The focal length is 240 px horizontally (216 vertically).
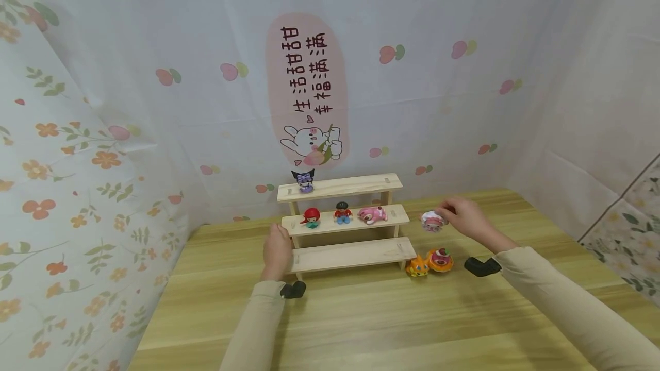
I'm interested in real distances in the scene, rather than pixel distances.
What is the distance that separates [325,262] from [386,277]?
141 mm

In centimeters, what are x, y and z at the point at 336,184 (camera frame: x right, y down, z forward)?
(2.4, -0.3, 60.2)

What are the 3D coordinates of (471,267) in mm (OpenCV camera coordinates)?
(256, 159, 426)

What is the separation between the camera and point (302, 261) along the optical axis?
55.8cm

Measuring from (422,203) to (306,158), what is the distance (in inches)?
14.89

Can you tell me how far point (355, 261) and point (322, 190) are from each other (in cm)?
19.6

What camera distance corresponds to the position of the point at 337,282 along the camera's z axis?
542mm

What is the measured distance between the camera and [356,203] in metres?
0.761

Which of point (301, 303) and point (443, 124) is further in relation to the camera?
point (443, 124)

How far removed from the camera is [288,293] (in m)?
0.463

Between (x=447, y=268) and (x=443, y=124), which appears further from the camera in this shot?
(x=443, y=124)

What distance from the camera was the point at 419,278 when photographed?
0.534 m

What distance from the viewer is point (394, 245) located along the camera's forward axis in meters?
0.570

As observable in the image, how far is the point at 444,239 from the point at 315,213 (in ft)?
1.150

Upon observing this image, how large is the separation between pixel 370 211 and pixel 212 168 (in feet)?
1.334

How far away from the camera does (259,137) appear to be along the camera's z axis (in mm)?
569

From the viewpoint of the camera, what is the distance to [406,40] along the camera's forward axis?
0.447 metres

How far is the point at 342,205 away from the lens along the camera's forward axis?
0.540 metres

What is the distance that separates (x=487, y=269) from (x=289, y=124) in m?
0.494

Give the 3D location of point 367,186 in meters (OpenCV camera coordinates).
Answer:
(0.099, 0.001, 0.582)
